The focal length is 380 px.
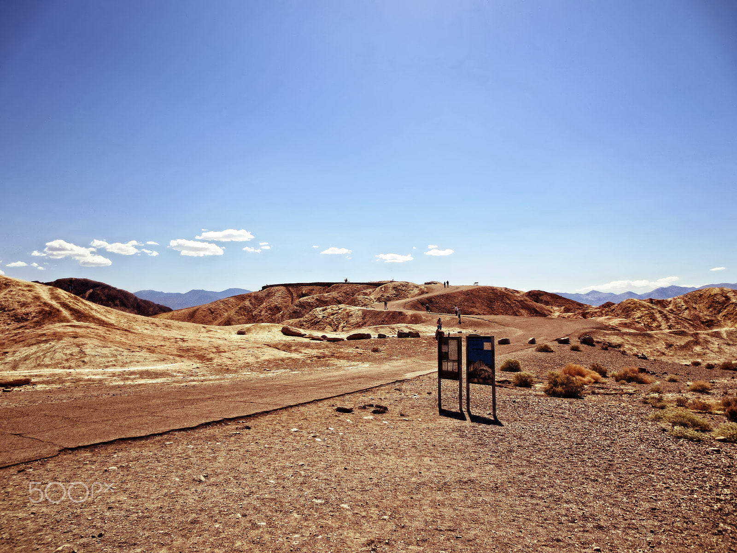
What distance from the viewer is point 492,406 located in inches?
446

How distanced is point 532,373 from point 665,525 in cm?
1525

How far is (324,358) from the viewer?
2380 cm

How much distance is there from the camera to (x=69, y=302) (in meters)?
32.7

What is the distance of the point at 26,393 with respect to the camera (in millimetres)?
12805

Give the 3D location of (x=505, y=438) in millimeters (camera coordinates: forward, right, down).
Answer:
(8500, 3033, 3594)

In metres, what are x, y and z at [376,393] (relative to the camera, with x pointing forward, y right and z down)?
(13.43, 0.27, 4.10)

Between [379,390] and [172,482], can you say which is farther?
[379,390]

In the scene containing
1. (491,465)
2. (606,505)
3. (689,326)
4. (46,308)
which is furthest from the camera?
(689,326)

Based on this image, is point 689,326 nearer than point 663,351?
No

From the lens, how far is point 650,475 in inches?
251

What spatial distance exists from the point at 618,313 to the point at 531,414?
224ft

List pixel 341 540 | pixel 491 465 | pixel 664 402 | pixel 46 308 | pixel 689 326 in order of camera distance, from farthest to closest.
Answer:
1. pixel 689 326
2. pixel 46 308
3. pixel 664 402
4. pixel 491 465
5. pixel 341 540

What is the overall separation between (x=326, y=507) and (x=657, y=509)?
4481 mm

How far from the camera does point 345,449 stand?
7.62 metres

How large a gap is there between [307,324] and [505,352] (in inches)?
1783

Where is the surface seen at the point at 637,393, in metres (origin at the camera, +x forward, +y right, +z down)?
(14.73, 10.31, 4.50)

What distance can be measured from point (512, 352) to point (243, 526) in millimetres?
26444

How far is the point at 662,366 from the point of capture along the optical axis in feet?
82.4

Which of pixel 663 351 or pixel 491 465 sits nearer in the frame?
pixel 491 465

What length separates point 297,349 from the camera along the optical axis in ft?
88.4

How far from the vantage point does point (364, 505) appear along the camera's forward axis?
522 cm

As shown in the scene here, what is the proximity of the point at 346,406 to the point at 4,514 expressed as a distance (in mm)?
7749
